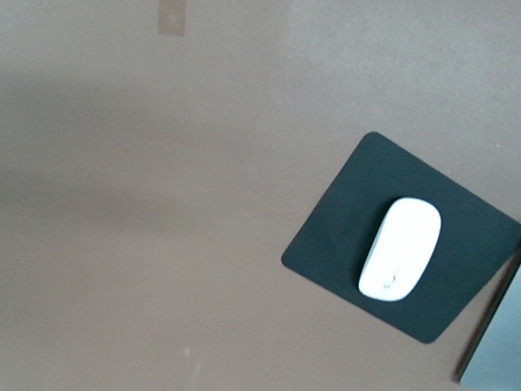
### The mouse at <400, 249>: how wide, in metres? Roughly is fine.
around 0.06m

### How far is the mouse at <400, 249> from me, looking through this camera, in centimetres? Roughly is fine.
around 46cm

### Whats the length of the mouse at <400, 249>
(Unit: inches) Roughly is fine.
around 4in

